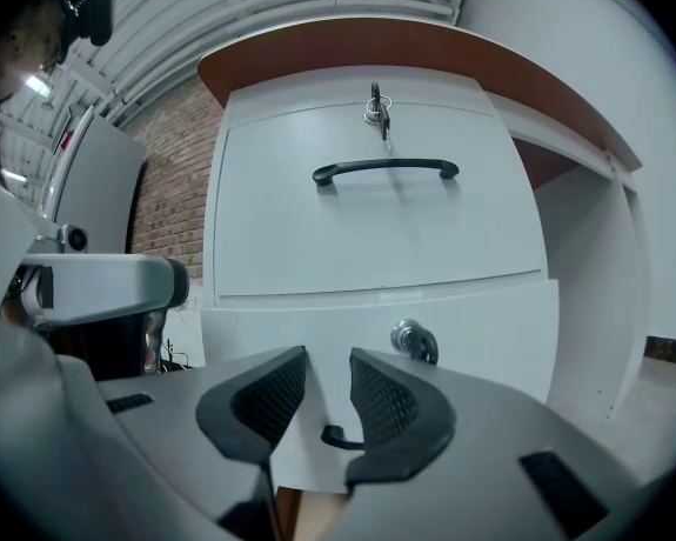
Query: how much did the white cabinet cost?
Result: i can't tell the cabinet's price from a photo.
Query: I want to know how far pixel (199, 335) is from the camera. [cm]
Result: I'd estimate 66.1cm.
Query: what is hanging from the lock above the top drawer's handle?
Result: a key on a ring
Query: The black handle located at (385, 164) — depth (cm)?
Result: About 10.9cm.
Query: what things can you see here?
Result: a white cabinet with drawers, dark handles, keys in locks, a brown top, a brick wall, a robot arm and gripper jaws.
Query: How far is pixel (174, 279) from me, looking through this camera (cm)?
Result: Estimated at 6.7cm.
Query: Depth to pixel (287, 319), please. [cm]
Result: Estimated at 13.0cm.
